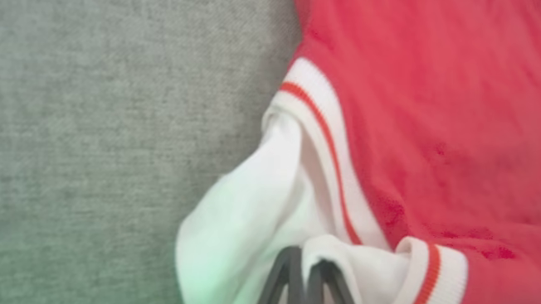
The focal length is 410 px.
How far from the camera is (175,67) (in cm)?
11.5

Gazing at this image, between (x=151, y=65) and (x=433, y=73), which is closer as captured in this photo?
(x=151, y=65)

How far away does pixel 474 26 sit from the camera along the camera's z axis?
0.650 ft

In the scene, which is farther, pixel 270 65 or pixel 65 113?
pixel 270 65

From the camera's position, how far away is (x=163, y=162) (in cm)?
10.6

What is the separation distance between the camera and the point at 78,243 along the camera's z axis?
0.299 feet

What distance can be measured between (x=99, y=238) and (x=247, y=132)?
50 millimetres

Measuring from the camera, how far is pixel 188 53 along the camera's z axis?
118 mm

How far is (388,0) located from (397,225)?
9.1 cm

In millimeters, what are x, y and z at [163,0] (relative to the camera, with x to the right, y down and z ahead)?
(-29, -41, 118)

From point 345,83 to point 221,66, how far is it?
0.133ft

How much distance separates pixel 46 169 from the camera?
9.3cm

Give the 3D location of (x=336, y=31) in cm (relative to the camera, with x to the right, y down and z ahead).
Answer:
(2.3, -4.2, 14.5)

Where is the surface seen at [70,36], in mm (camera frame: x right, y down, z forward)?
(-47, -27, 104)

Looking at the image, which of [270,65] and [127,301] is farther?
[270,65]

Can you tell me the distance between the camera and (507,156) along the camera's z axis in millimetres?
178

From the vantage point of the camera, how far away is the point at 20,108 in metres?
0.094

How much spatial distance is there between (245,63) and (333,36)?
0.116 ft

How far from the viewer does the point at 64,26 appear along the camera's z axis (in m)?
0.104

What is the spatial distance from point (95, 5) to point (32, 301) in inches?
2.82

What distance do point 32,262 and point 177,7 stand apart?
0.246 ft
